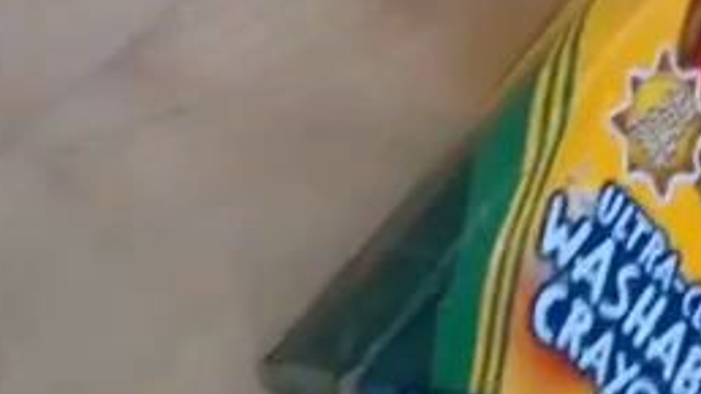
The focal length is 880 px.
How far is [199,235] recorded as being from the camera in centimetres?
12.6

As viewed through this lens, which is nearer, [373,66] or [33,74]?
[33,74]

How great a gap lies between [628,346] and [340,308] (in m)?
0.043

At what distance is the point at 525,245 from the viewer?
0.119 meters

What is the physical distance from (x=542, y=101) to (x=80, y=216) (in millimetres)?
65

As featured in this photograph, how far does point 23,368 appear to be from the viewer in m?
0.115

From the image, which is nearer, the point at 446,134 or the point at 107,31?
the point at 107,31

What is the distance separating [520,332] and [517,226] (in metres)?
0.014

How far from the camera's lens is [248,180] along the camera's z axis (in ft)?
0.425

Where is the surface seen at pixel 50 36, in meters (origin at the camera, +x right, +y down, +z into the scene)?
(-0.038, -0.020, 0.120)

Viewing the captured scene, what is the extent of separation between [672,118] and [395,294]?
0.052 meters

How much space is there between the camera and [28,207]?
0.385 ft

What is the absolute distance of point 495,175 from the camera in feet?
0.396

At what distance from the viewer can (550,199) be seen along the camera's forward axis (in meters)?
0.121

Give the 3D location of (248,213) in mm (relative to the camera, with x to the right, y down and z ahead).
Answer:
(-14, 3, 129)

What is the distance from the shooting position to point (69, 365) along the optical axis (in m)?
0.118

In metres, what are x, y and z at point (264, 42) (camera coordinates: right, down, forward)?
(-0.012, -0.022, 0.132)

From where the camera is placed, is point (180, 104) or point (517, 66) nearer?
point (180, 104)

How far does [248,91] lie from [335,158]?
16 millimetres

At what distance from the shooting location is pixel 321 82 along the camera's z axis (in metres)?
0.135
